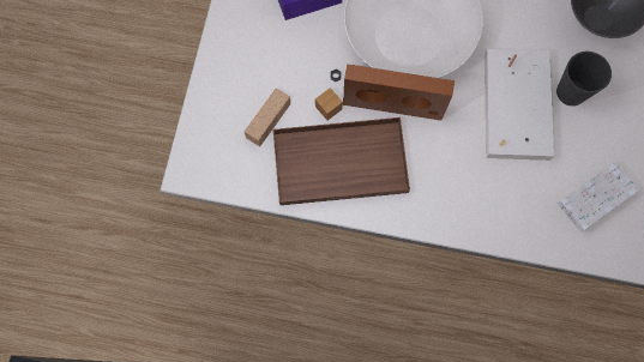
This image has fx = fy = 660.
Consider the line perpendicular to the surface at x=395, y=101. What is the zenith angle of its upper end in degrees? 90°.
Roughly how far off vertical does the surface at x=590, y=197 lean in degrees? 90°.
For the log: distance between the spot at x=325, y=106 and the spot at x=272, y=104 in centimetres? 9.3 centimetres.
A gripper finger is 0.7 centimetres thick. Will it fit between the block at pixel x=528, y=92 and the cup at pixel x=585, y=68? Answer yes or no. Yes.
